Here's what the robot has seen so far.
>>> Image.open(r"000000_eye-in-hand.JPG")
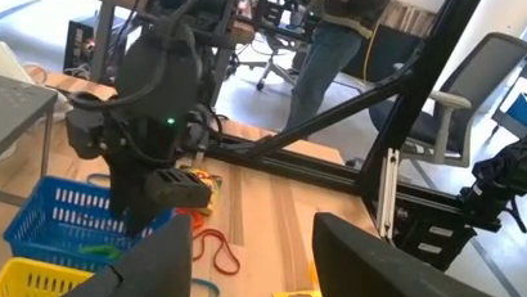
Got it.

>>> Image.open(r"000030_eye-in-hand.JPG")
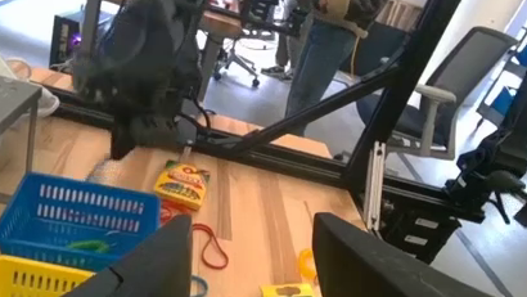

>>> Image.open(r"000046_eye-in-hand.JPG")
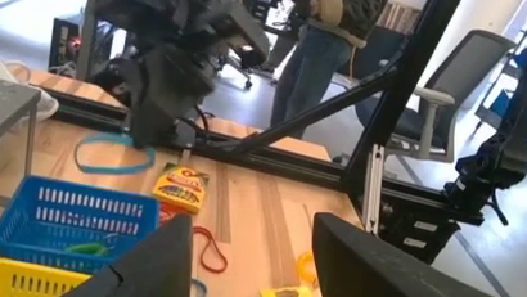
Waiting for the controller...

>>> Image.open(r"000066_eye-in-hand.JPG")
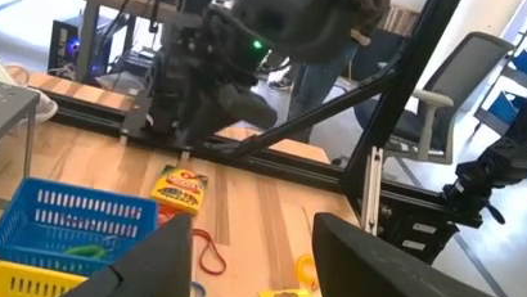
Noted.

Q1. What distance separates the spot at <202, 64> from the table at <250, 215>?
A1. 279 mm.

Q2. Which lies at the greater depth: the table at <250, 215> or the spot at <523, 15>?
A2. The spot at <523, 15>.

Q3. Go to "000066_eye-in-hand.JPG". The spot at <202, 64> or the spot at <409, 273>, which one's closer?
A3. The spot at <409, 273>.

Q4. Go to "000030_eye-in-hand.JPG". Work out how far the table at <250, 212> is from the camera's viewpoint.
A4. 621 mm.

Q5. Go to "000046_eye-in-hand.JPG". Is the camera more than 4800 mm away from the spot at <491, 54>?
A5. No.

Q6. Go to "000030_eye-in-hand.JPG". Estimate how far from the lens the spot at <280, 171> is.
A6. 763 mm.

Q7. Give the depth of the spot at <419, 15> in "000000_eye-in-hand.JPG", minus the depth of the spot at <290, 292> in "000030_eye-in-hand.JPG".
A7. 3691 mm.

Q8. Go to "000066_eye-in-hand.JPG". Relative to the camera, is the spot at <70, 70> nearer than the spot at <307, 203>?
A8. No.

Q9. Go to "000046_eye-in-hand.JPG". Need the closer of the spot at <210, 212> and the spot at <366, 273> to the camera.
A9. The spot at <366, 273>.

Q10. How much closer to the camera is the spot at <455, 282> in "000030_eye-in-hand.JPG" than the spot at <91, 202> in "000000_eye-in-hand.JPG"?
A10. 388 mm.

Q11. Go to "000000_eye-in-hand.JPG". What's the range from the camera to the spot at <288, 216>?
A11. 652 mm.

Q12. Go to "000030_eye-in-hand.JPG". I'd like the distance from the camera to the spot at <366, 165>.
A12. 767 mm.

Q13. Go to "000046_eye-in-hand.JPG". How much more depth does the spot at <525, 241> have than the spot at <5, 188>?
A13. 2622 mm.

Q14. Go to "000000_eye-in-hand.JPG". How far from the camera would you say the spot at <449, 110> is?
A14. 2361 mm.

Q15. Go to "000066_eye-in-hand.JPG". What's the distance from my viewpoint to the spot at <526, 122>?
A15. 747 mm.

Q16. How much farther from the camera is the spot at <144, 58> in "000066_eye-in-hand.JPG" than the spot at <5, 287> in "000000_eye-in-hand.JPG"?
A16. 2492 mm.

